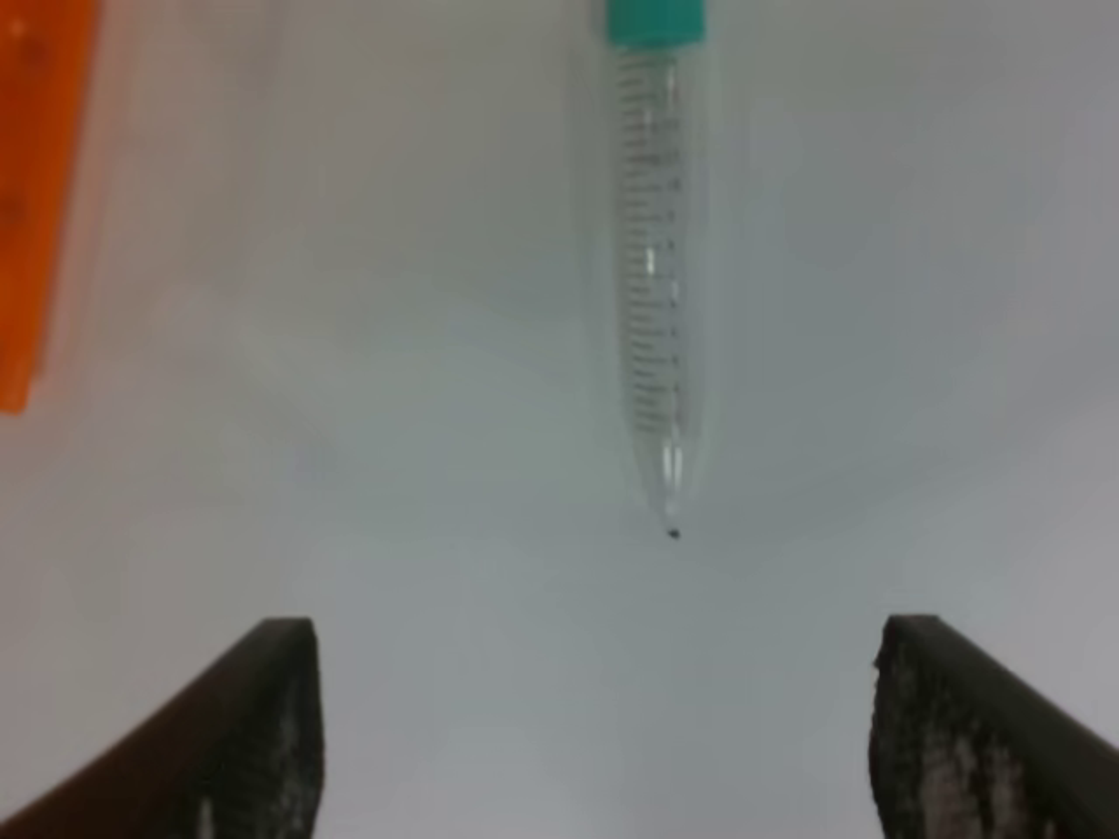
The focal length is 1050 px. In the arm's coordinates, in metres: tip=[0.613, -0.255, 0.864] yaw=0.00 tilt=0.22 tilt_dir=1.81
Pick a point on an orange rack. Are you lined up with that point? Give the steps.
Orange rack: pixel (44, 34)
Where the gripper would land: (602, 445)
Error right in the picture ≈ -0.120 m
Error up in the picture ≈ 0.093 m
Picture right, in the arm's axes = (cos(yaw), sin(yaw)) = (cos(0.00), sin(0.00)) = (1.000, 0.000)
Picture up, in the arm's axes = (-sin(yaw), cos(yaw)) = (0.000, 1.000)
Move = error right · picture right + error up · picture up = -0.120 · (1.000, 0.000) + 0.093 · (0.000, 1.000) = (-0.120, 0.093) m
New position = tip + move = (0.613, -0.255) + (-0.120, 0.093) = (0.493, -0.162) m
Distance to move = √((-0.120)² + 0.093²) = 0.152 m
Lined up (within 0.02 m)? 0.152 ≥ 0.02, so no
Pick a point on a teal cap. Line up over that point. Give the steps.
Teal cap: pixel (642, 25)
Where the gripper would land: (602, 445)
Error right in the picture ≈ 0.008 m
Error up in the picture ≈ 0.097 m
Picture right, in the arm's axes = (cos(yaw), sin(yaw)) = (cos(0.00), sin(0.00)) = (1.000, 0.000)
Picture up, in the arm's axes = (-sin(yaw), cos(yaw)) = (0.000, 1.000)
Move = error right · picture right + error up · picture up = 0.008 · (1.000, 0.000) + 0.097 · (0.000, 1.000) = (0.008, 0.097) m
New position = tip + move = (0.613, -0.255) + (0.008, 0.097) = (0.621, -0.158) m
Distance to move = √(0.008² + 0.097²) = 0.097 m
Lined up before the move (within 0.02 m)? 0.097 ≥ 0.02, so no
